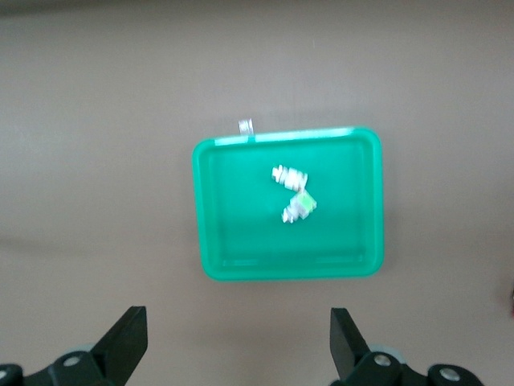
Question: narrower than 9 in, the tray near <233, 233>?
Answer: No.

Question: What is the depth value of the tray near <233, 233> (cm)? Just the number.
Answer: 60.0

